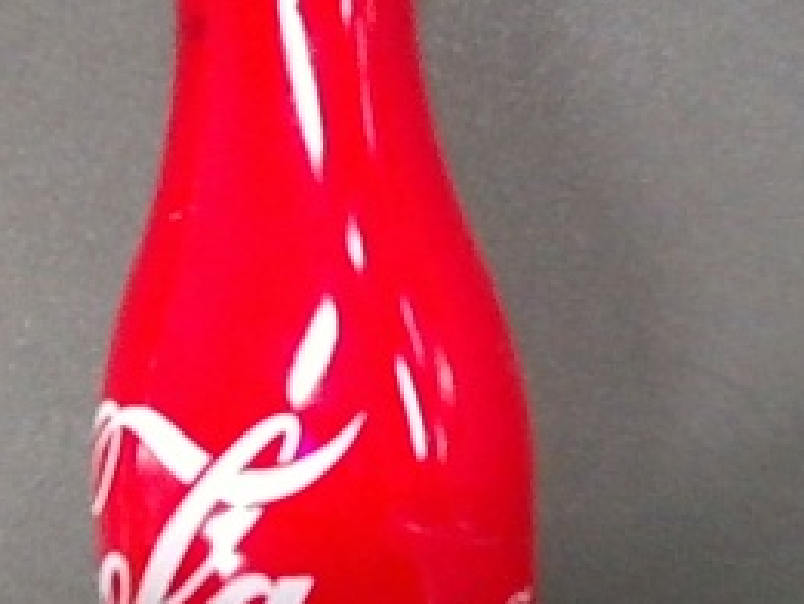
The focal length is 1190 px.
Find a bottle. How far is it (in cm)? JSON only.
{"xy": [312, 417], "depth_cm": 11.5}
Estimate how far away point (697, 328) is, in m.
0.163
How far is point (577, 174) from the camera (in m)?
0.163
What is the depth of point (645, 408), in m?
0.164
